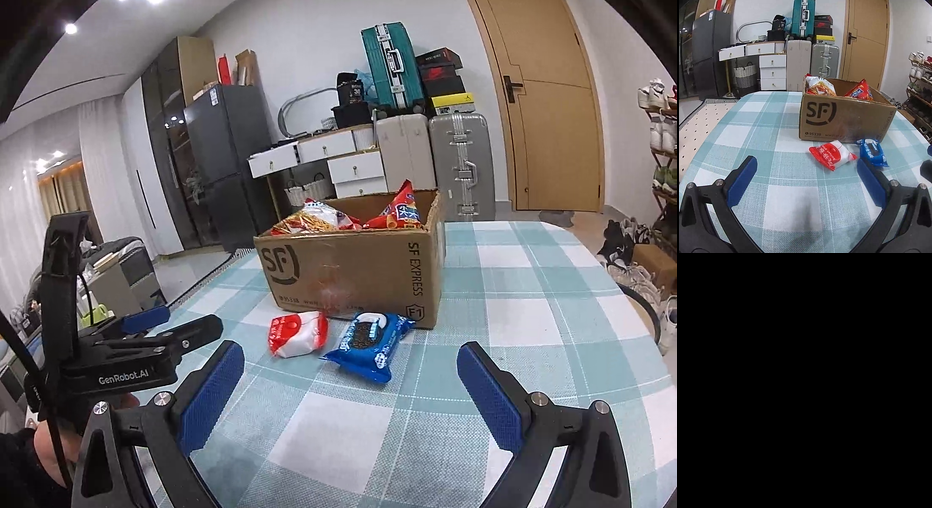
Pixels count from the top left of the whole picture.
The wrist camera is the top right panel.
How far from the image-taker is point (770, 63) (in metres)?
1.67

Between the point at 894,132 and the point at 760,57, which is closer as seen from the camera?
the point at 894,132

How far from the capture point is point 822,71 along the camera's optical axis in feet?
5.99

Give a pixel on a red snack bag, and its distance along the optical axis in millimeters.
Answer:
(861, 91), 333 millimeters

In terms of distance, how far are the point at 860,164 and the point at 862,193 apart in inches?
6.01

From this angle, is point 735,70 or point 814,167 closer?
point 814,167

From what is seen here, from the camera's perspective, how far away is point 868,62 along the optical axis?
2.36 meters

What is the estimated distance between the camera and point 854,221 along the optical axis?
151mm

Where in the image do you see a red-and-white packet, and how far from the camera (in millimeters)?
[833, 155], 249 millimeters

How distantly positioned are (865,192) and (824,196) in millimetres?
89

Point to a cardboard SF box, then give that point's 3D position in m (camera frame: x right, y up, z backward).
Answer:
(849, 120), at (0.103, 0.013, -0.269)

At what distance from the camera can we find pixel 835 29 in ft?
6.17

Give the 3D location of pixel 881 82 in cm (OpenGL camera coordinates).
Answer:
(207.3, 120.6, -267.1)

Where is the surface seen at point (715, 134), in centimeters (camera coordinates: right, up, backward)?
(-28.3, -2.7, -29.8)

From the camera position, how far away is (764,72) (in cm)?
176.7

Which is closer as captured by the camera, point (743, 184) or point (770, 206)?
point (743, 184)

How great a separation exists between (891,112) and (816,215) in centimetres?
28.5

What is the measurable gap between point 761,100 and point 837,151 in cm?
39.8

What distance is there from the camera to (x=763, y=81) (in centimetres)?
186.1

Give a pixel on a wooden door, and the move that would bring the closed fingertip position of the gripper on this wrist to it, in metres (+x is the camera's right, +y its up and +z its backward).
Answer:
[865,41], offset (1.400, 2.027, -1.903)

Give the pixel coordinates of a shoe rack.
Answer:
(931,85)

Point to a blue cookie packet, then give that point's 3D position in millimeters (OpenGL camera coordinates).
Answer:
[872, 152], at (160, -64, -250)

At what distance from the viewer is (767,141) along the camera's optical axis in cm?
30.6
